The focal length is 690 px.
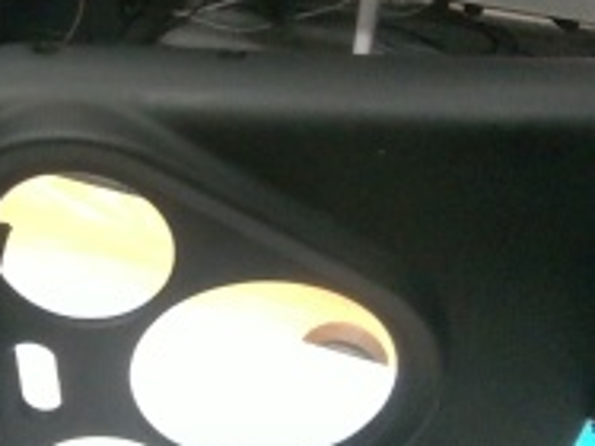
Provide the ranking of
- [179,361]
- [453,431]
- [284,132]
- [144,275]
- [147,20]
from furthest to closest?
[147,20] > [144,275] > [179,361] > [453,431] > [284,132]

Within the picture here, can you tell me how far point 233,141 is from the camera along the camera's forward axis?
6.4 cm

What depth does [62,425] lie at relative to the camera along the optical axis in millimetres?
80

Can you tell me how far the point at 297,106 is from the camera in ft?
0.211

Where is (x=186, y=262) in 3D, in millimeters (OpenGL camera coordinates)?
(-11, -4, -69)

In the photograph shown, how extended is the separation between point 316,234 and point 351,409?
302 mm

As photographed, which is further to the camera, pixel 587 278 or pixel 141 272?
pixel 141 272

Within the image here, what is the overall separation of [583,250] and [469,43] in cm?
200.4

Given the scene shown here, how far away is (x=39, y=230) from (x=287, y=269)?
1.382 ft

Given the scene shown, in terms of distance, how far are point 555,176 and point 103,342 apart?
4.9 cm

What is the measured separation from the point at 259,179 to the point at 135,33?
1.808 meters

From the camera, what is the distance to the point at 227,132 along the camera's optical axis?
64mm

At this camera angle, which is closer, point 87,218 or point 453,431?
point 453,431

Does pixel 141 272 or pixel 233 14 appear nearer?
pixel 141 272

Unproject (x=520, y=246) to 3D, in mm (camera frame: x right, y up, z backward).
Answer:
(22, -2, -73)

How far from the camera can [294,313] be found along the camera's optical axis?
418 millimetres

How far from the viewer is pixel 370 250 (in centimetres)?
7.1

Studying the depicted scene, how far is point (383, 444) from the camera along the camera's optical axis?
3.32 inches

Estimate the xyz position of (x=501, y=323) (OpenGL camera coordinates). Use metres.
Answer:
(0.021, -0.011, -0.078)

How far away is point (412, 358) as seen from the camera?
7.8 cm

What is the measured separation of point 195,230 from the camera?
6.7cm

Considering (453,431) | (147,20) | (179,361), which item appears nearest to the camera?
(453,431)

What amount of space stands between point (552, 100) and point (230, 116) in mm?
30
